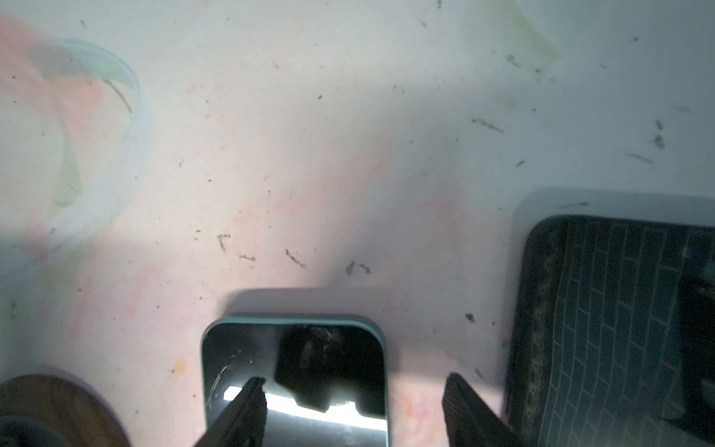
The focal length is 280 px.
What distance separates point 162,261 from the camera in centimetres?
11.7

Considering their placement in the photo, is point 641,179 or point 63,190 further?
point 63,190

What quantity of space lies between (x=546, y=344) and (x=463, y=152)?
67 mm

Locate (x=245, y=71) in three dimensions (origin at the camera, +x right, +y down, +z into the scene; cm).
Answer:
(-4.4, -5.6, 11.1)

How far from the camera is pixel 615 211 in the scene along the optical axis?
0.329ft

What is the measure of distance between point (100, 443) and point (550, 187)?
20.4cm

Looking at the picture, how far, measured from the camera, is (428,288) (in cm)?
10.7

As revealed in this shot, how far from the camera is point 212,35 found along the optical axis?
0.367ft

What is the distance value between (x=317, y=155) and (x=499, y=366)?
0.100 metres

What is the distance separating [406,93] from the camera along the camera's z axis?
106 mm

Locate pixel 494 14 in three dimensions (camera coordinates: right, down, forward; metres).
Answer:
(0.048, -0.069, 0.102)

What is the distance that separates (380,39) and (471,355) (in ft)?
0.376

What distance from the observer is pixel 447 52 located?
0.340 feet

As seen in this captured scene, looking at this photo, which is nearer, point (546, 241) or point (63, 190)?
point (546, 241)

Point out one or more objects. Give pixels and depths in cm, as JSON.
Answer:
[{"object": "flat teal-edged phone", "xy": [324, 427], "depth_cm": 10.7}]

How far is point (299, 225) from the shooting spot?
0.111 m

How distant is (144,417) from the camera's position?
120mm
